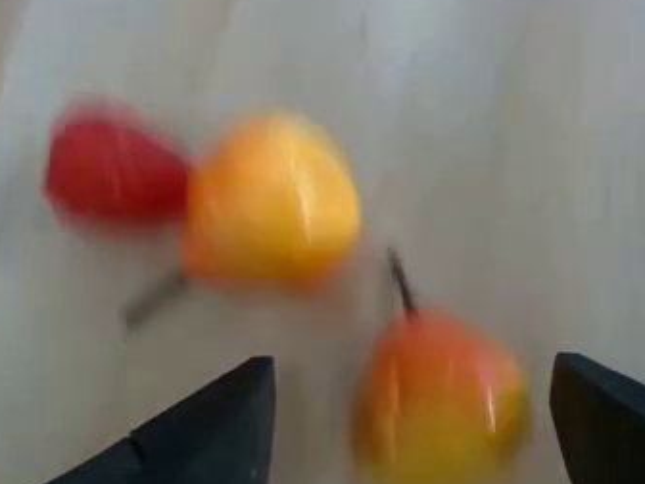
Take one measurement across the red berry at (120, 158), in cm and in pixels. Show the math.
Real size ≈ 2.1 cm
Endpoints: (110, 227), (127, 115)
Size in pixels = sqrt((127 - 110)^2 + (227 - 115)^2) = 113 px
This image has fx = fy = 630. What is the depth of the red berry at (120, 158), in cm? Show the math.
Depth = focal length * real size / size in pixels = 630 * 2.1 / 113 = 11.7 cm
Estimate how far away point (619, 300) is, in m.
0.124
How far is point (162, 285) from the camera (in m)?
0.126
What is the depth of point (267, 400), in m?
0.099
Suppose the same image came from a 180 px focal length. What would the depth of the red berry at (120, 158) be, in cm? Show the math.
Depth = focal length * real size / size in pixels = 180 * 2.1 / 113 = 3.3 cm
